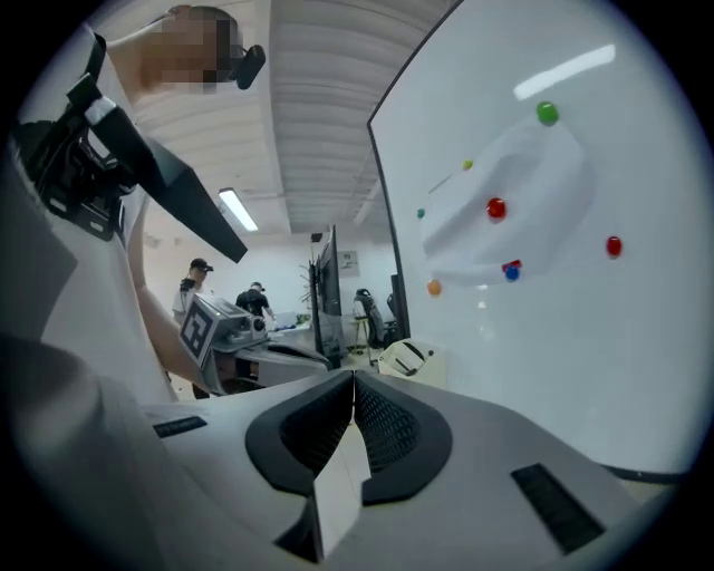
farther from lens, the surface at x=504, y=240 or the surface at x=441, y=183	The surface at x=441, y=183
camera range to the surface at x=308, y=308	2959 millimeters
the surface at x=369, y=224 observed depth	3492 millimeters
